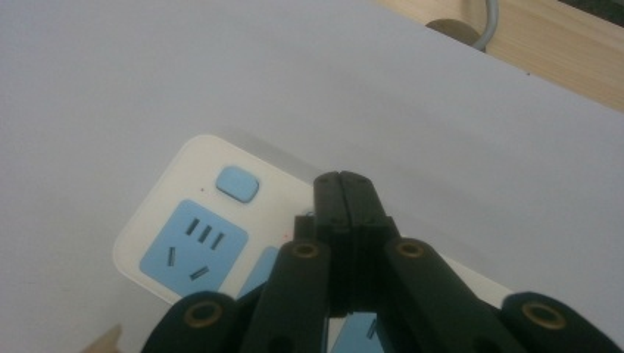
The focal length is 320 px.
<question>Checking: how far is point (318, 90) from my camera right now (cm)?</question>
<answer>19.3 cm</answer>
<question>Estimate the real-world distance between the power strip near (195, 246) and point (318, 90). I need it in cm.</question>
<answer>11.4 cm</answer>
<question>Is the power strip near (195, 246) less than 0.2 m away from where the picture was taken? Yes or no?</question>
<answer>Yes</answer>
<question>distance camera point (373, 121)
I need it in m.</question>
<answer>0.189 m</answer>
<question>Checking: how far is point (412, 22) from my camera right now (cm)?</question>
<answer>21.2 cm</answer>
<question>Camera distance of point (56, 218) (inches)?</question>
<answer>6.4 in</answer>
